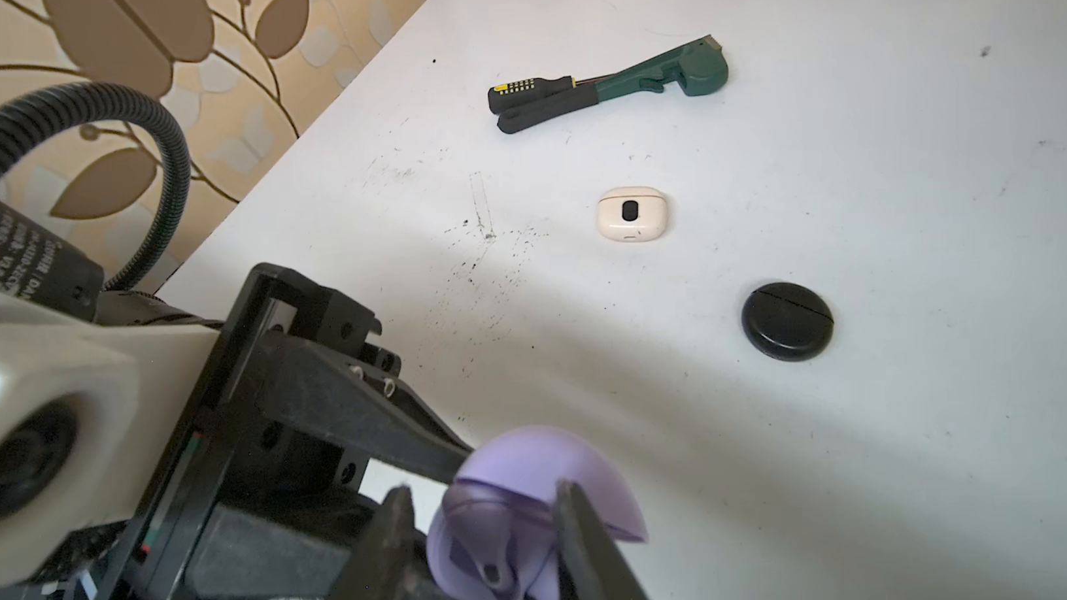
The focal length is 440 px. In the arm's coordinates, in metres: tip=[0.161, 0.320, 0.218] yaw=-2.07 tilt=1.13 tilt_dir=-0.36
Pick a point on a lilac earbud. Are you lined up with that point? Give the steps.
Lilac earbud: at (491, 567)
Going straight down, the gripper lands at: (493, 517)
Offset right in the image ≈ -0.002 m
Offset up in the image ≈ -0.008 m
Image right, in the arm's axes = (cos(yaw), sin(yaw)) = (cos(-2.07), sin(-2.07)) = (-0.479, -0.878)
Image up, in the arm's axes = (-sin(yaw), cos(yaw)) = (0.878, -0.479)
Move = offset right × image right + offset up × image up = -0.002 × (-0.479, -0.878) + (-0.008) × (0.878, -0.479) = (-0.006, 0.006) m
New position = tip + move = (0.161, 0.320) + (-0.006, 0.006) = (0.155, 0.326) m
Length of the move = √((-0.006)² + 0.006²) = 0.008 m
Lined up (within 0.02 m)? 0.008 < 0.02, so yes
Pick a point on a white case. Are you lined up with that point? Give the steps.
White case: at (631, 212)
Going straight down, the gripper lands at: (493, 517)
Offset right in the image ≈ 0.072 m
Offset up in the image ≈ 0.218 m
Image right, in the arm's axes = (cos(yaw), sin(yaw)) = (cos(-2.07), sin(-2.07)) = (-0.479, -0.878)
Image up, in the arm's axes = (-sin(yaw), cos(yaw)) = (0.878, -0.479)
Move = offset right × image right + offset up × image up = 0.072 × (-0.479, -0.878) + 0.218 × (0.878, -0.479) = (0.157, -0.168) m
New position = tip + move = (0.161, 0.320) + (0.157, -0.168) = (0.318, 0.152) m
Length of the move = √(0.157² + (-0.168)²) = 0.230 m
Lined up (within 0.02 m)? 0.230 ≥ 0.02, so no
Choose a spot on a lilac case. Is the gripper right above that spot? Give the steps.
Lilac case: at (531, 462)
Going straight down, the gripper lands at: (493, 517)
Offset right in the image ≈ 0.011 m
Offset up in the image ≈ 0.009 m
Image right, in the arm's axes = (cos(yaw), sin(yaw)) = (cos(-2.07), sin(-2.07)) = (-0.479, -0.878)
Image up, in the arm's axes = (-sin(yaw), cos(yaw)) = (0.878, -0.479)
Move = offset right × image right + offset up × image up = 0.011 × (-0.479, -0.878) + 0.009 × (0.878, -0.479) = (0.003, -0.014) m
New position = tip + move = (0.161, 0.320) + (0.003, -0.014) = (0.164, 0.306) m
Length of the move = √(0.003² + (-0.014)²) = 0.014 m
Lined up (within 0.02 m)? 0.014 < 0.02, so yes
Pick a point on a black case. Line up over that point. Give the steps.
Black case: at (787, 320)
Going straight down, the gripper lands at: (493, 517)
Offset right in the image ≈ 0.146 m
Offset up in the image ≈ 0.118 m
Image right, in the arm's axes = (cos(yaw), sin(yaw)) = (cos(-2.07), sin(-2.07)) = (-0.479, -0.878)
Image up, in the arm's axes = (-sin(yaw), cos(yaw)) = (0.878, -0.479)
Move = offset right × image right + offset up × image up = 0.146 × (-0.479, -0.878) + 0.118 × (0.878, -0.479) = (0.034, -0.185) m
New position = tip + move = (0.161, 0.320) + (0.034, -0.185) = (0.195, 0.135) m
Length of the move = √(0.034² + (-0.185)²) = 0.188 m
Already lined up (within 0.02 m)? 0.188 ≥ 0.02, so no
